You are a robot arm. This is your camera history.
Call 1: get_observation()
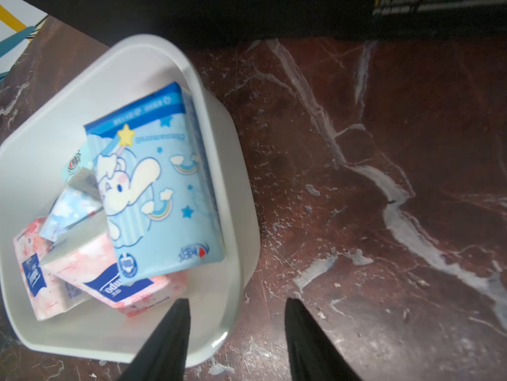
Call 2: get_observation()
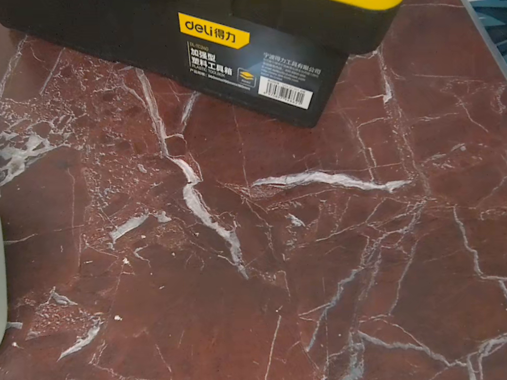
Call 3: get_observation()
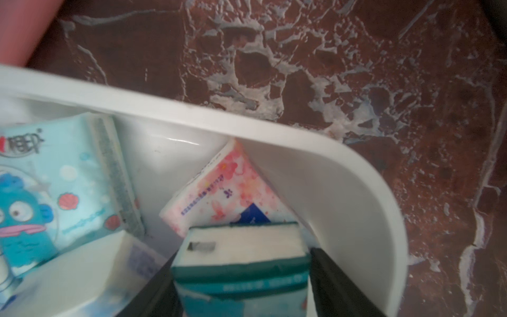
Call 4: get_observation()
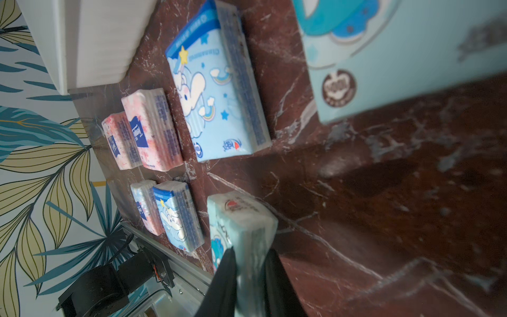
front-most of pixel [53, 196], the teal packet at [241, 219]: the teal packet at [241, 219]
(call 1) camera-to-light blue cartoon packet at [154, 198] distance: 87 millimeters
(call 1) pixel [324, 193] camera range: 141 millimeters
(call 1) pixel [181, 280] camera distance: 153 millimeters
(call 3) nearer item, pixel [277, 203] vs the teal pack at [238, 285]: the teal pack at [238, 285]
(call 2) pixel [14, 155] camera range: 290 millimeters
